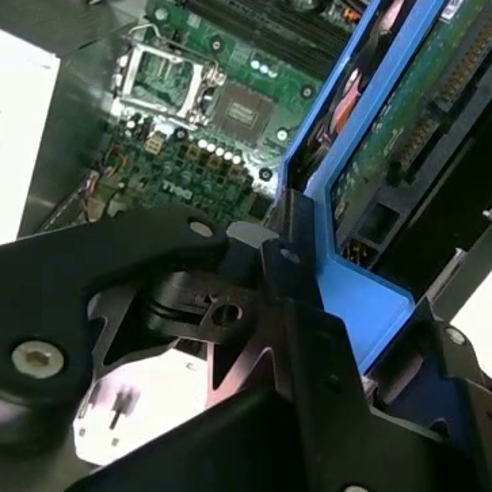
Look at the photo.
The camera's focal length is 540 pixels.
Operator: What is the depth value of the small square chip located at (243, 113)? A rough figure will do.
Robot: 0.41 metres from the camera.
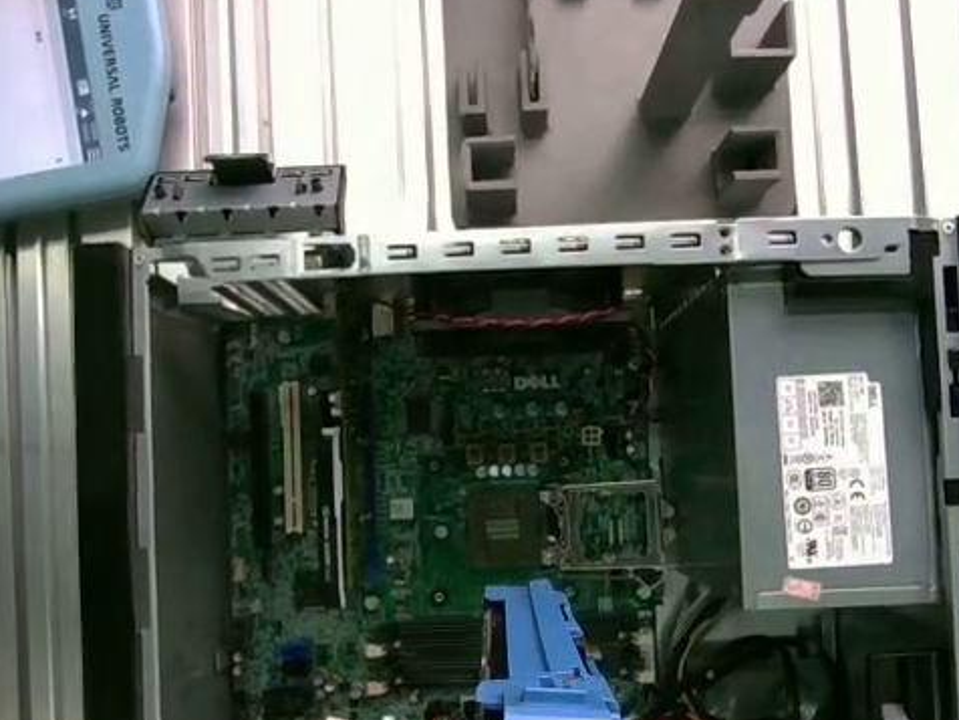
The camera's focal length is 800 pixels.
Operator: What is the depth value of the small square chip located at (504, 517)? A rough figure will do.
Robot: 0.46 metres from the camera.
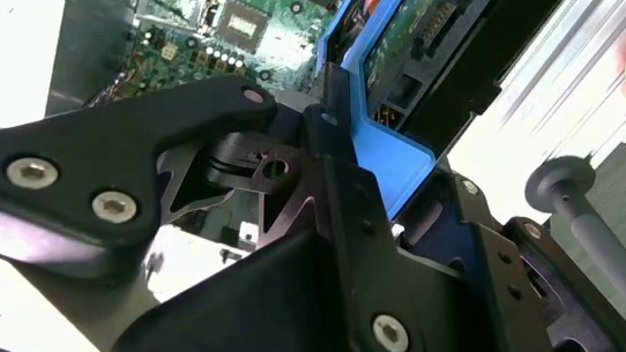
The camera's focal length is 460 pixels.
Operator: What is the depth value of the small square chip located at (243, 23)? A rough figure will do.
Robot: 0.42 metres from the camera.
